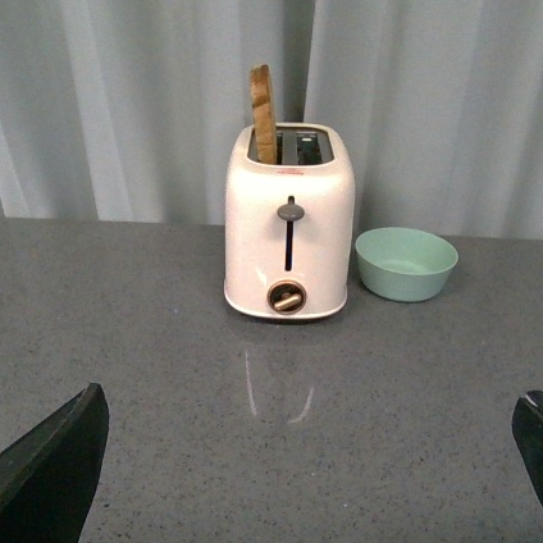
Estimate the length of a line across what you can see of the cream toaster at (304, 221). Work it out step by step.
Actual size ≈ 12.3 cm
Opposite edges: (225, 220), (352, 222)
Apparent size = √((352 - 225)² + (222 - 220)²) = 127 px
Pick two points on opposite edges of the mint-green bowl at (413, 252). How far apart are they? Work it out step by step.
Actual size ≈ 11.3 cm
Opposite edges: (359, 265), (453, 265)
Apparent size = 453 - 359 = 94 px
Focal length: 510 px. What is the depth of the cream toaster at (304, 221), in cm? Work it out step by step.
Depth = focal length × actual size / apparent size = 510 × 12.3 / 127 = 49.4 cm
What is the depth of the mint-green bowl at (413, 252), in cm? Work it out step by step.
Depth = focal length × actual size / apparent size = 510 × 11.3 / 94 = 61.3 cm
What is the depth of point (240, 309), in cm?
54.3
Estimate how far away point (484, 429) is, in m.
0.426
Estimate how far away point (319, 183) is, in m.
0.470
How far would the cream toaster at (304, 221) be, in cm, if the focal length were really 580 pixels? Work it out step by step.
Depth = focal length × actual size / apparent size = 580 × 12.3 / 127 = 56.2 cm
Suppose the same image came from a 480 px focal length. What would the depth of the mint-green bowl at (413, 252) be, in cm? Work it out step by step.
Depth = focal length × actual size / apparent size = 480 × 11.3 / 94 = 57.7 cm
